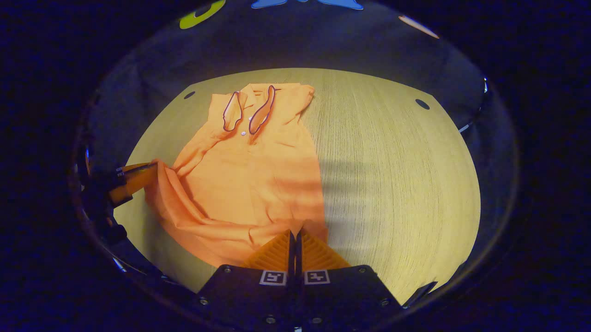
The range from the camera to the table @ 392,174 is 7.6 in.
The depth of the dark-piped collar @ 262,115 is 9.5 in.
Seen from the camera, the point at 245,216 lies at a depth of 7.0 in.
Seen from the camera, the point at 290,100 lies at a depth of 10.9 in.
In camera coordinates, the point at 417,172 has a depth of 7.5 in.
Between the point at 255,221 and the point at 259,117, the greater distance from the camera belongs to the point at 259,117.
